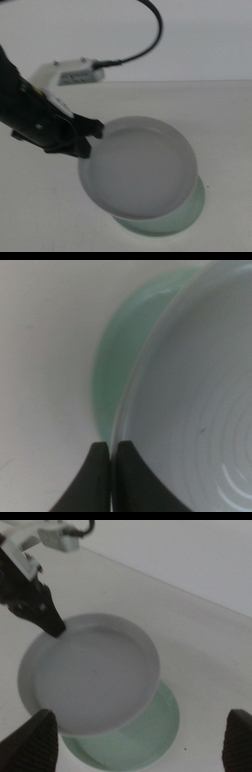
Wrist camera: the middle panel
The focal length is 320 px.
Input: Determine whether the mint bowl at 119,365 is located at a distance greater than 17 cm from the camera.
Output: yes
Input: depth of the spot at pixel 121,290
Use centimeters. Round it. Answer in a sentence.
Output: I'd estimate 26 cm.
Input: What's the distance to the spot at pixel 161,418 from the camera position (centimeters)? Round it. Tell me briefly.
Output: Roughly 13 cm from the viewpoint.
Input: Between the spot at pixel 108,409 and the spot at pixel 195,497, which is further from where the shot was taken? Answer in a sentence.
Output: That's the spot at pixel 108,409.
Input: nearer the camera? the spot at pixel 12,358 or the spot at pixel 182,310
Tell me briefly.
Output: The spot at pixel 182,310, by the look of it.
